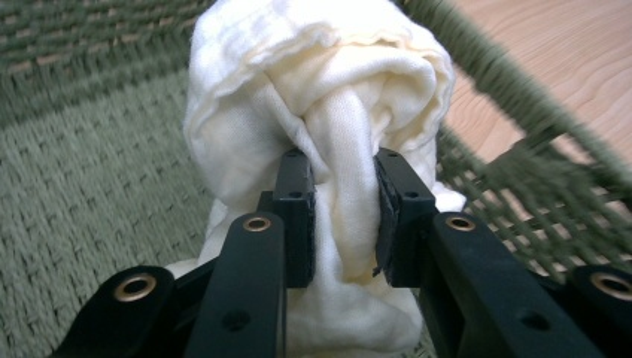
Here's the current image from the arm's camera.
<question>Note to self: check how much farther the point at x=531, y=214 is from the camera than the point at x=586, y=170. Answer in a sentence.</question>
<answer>The gap is 2.8 cm.</answer>
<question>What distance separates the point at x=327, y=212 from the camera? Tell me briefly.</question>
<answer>About 9.4 cm.</answer>
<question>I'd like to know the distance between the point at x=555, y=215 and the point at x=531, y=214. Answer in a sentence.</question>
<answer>They're about 1.2 cm apart.</answer>
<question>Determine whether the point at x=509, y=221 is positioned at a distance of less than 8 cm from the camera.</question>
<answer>nope</answer>
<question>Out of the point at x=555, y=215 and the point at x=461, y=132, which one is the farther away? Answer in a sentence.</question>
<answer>I think the point at x=461, y=132.</answer>
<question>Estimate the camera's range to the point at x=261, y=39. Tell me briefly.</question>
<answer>9.8 cm from the camera.</answer>
